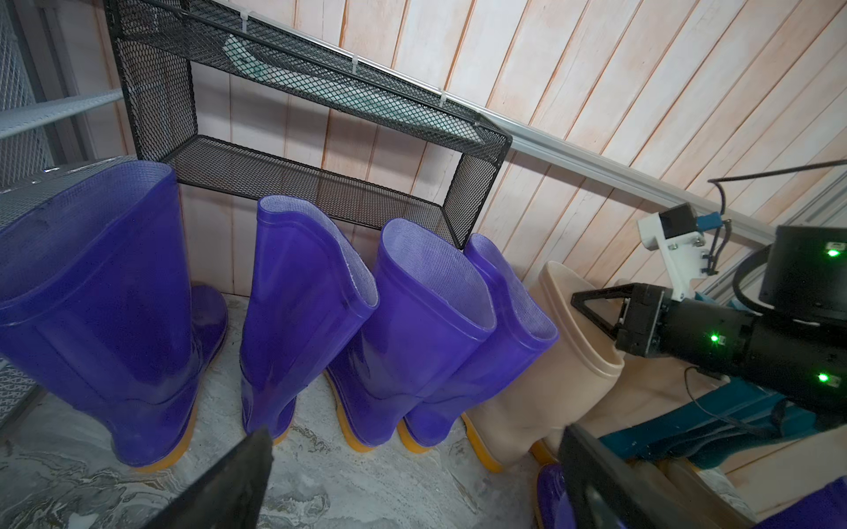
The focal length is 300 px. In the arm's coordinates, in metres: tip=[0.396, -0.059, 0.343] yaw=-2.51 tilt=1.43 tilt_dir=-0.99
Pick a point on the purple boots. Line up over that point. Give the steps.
Purple boots: pixel (426, 320)
Spot straight below the gripper: below the image
Gap right in the image ≈ 0.037 m
Gap up in the image ≈ 0.142 m
Image right, in the arm's axes = (cos(yaw), sin(yaw)) = (cos(-2.51), sin(-2.51)) = (-0.807, -0.590)
Image up, in the arm's axes = (-sin(yaw), cos(yaw)) = (0.590, -0.807)
Move = gap right × image right + gap up × image up = 0.037 × (-0.807, -0.590) + 0.142 × (0.590, -0.807) = (0.054, -0.136) m
Target = tip + move = (0.396, -0.059) + (0.054, -0.136) = (0.450, -0.195) m
Distance to move = √(0.054² + (-0.136)²) = 0.146 m
Lined up before moving (within 0.02 m)? 0.146 ≥ 0.02, so no
